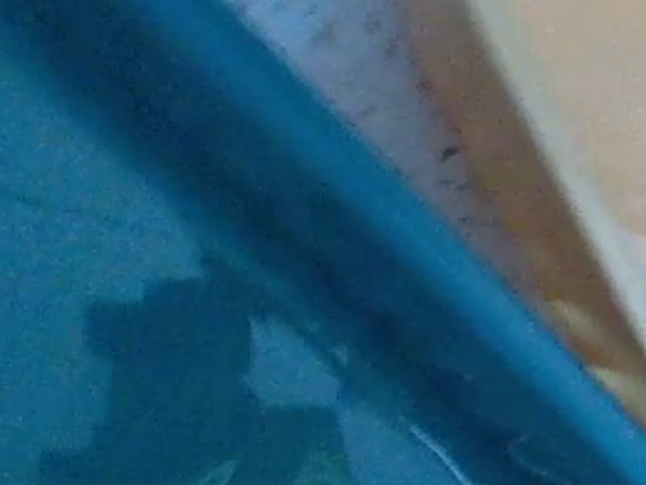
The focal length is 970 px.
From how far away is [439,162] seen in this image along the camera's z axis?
8.04 inches

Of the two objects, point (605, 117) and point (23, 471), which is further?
point (605, 117)

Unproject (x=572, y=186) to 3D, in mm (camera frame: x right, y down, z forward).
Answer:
(37, -8, 142)

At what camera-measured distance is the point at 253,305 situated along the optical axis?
0.19 meters

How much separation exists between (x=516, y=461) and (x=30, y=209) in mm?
103

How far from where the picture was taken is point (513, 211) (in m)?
0.19

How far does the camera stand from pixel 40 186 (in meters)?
0.19

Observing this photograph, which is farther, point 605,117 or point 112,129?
point 605,117

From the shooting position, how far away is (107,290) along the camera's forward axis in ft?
0.62

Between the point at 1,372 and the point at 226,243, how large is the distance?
0.05m

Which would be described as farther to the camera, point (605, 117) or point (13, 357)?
point (605, 117)

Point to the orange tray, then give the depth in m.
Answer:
(511, 60), 0.140 m

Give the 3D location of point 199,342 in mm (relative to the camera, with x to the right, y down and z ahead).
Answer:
(-23, 20, 192)

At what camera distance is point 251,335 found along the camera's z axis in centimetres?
19.3

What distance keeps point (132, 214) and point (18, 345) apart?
3.2 cm

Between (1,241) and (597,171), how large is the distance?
0.12 meters

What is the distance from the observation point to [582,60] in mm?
215

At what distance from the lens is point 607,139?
21.3 cm
